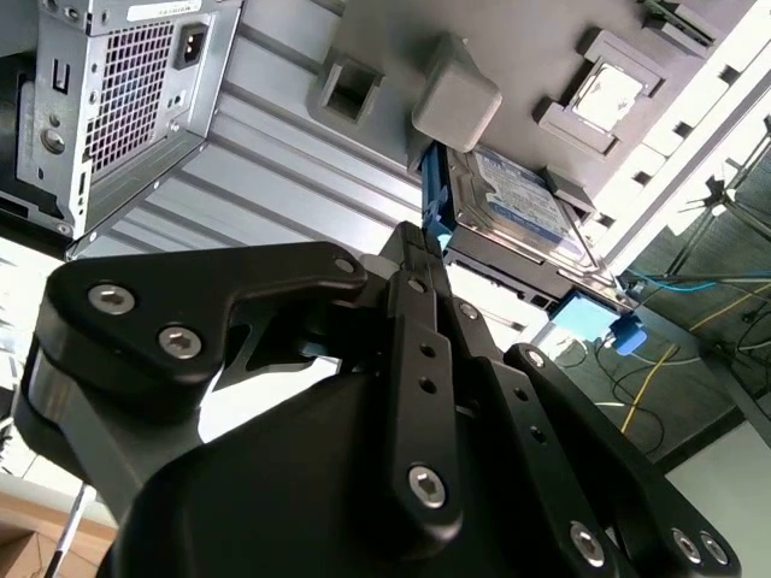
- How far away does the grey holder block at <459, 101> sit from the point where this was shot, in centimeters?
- It's 19.1 cm away.
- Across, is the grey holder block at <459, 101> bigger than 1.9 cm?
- Yes
